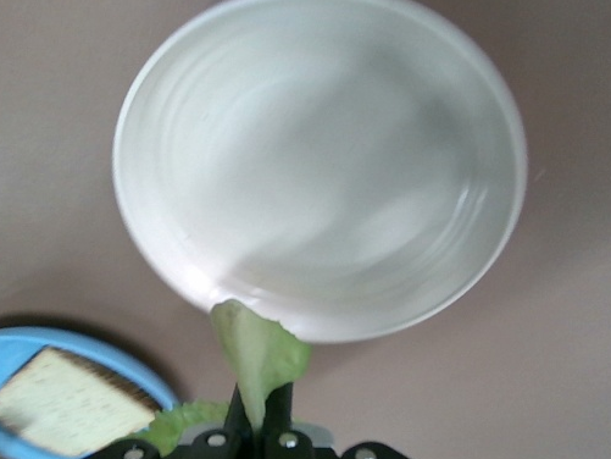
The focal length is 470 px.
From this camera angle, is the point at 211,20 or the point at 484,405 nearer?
the point at 211,20

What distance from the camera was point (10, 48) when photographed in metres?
0.224

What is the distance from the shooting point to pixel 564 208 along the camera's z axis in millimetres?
253

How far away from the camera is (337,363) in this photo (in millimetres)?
342

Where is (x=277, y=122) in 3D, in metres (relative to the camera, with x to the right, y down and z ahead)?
(-0.014, -0.052, 0.231)

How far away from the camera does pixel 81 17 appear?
0.213 m

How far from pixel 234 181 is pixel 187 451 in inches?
6.28

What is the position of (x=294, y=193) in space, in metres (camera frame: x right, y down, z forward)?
(-0.006, -0.019, 0.254)

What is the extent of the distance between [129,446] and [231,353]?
40 mm

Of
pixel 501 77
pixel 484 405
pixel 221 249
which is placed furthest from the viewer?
pixel 484 405

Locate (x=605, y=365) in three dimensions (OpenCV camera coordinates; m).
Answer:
(0.205, 0.093, 0.323)

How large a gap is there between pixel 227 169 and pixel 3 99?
0.121 meters

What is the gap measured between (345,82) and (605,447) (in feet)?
1.210

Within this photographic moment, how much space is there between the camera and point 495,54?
0.690ft

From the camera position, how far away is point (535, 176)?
0.800 ft

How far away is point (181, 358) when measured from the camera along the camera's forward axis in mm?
352

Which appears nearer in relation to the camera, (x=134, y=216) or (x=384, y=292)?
(x=134, y=216)

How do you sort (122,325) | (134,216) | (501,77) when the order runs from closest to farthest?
1. (501,77)
2. (134,216)
3. (122,325)

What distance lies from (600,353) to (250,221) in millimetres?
251

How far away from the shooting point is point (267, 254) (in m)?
0.279

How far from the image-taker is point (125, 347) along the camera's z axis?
35.0cm

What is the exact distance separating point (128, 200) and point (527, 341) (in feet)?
0.872
